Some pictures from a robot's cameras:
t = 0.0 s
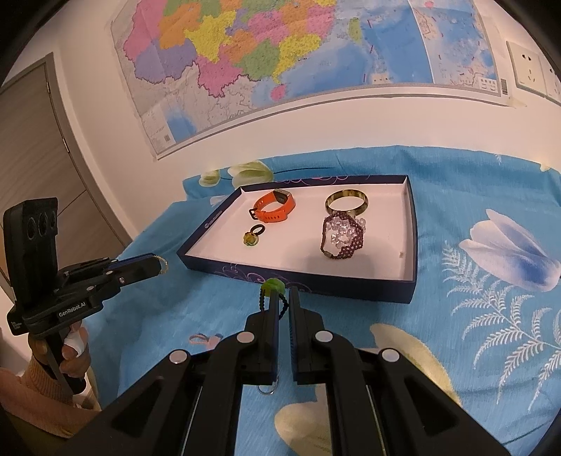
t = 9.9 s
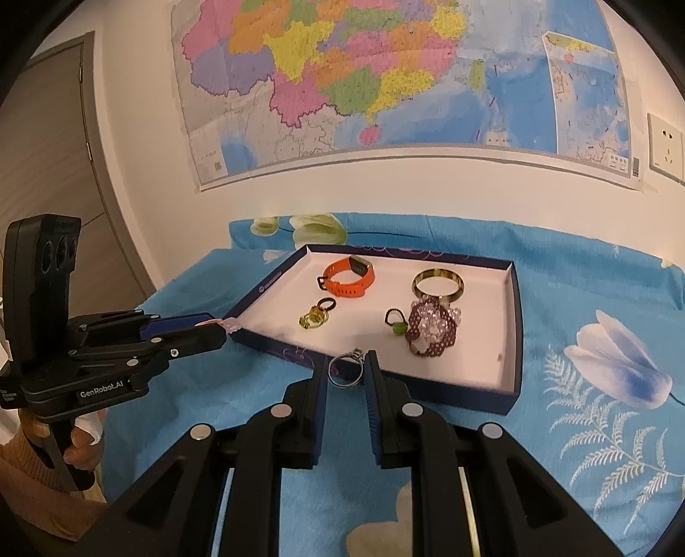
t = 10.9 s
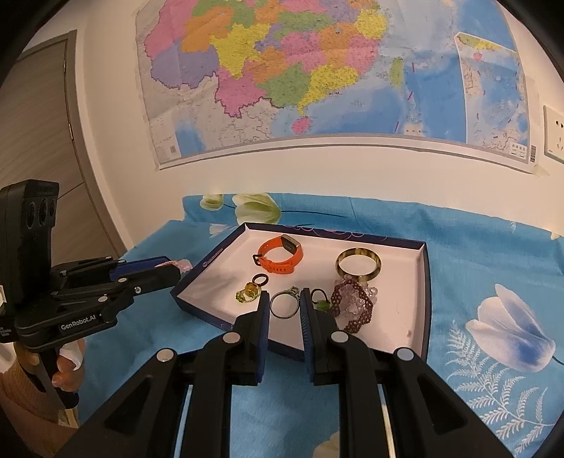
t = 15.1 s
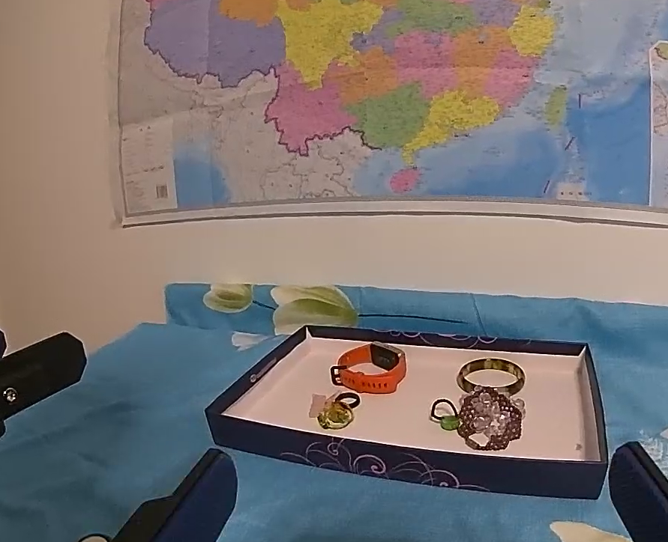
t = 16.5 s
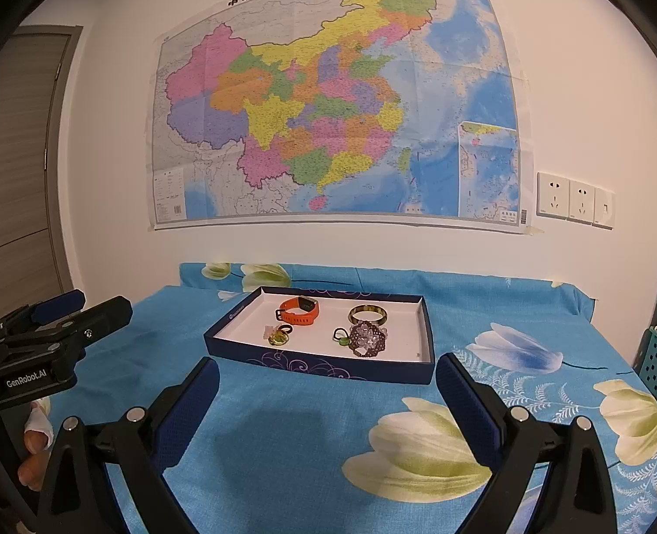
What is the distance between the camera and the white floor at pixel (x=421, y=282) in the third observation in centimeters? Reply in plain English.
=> The white floor at pixel (x=421, y=282) in the third observation sits about 22.0 cm away.
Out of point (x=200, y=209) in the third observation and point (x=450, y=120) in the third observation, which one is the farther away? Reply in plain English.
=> Point (x=200, y=209) in the third observation is more distant.
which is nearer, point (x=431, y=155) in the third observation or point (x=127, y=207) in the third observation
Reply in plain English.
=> It's point (x=431, y=155) in the third observation.
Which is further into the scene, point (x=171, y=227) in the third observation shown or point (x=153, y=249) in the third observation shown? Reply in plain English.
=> Point (x=171, y=227) in the third observation shown is deeper.
